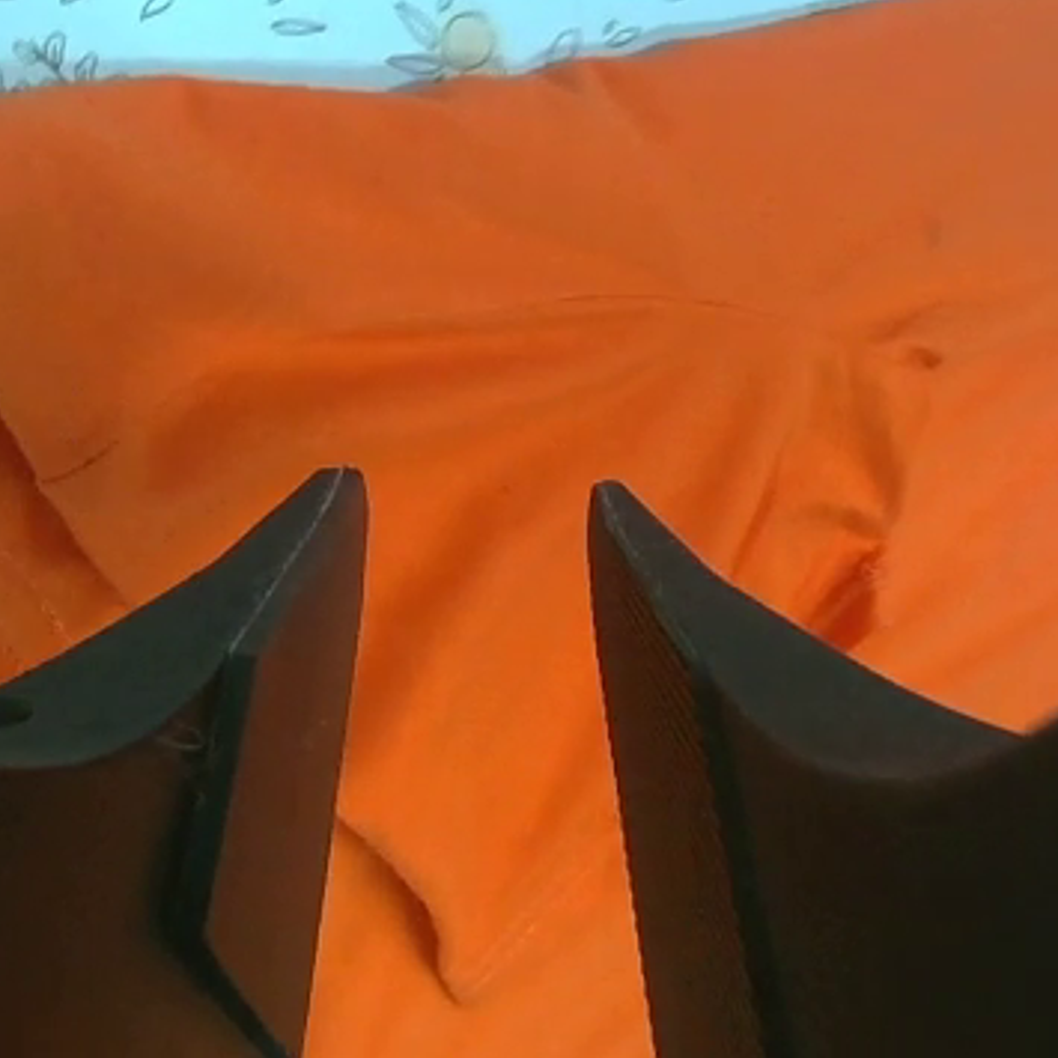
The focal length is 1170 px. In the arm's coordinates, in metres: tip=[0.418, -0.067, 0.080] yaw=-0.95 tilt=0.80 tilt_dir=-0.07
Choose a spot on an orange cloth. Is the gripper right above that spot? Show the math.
Orange cloth: pixel (1008, 311)
Spot straight below the gripper: (274, 380)
Gap right in the picture ≈ 0.218 m
Gap up in the picture ≈ -0.018 m (as if seen from straight overhead; perspective puts the point's pixel above the landing spot)
Picture right, in the arm's axes = (cos(yaw), sin(yaw)) = (cos(-0.95), sin(-0.95)) = (0.582, -0.813)
Picture up, in the arm's axes = (-sin(yaw), cos(yaw)) = (0.813, 0.582)
Move = gap right · picture right + gap up · picture up = 0.218 · (0.582, -0.813) + (-0.018) · (0.813, 0.582) = (0.112, -0.188) m
New position = tip + move = (0.418, -0.067) + (0.112, -0.188) = (0.530, -0.255) m
Distance to move = √(0.112² + (-0.188)²) = 0.219 m
Lined up (within 0.02 m)? 0.219 ≥ 0.02, so no
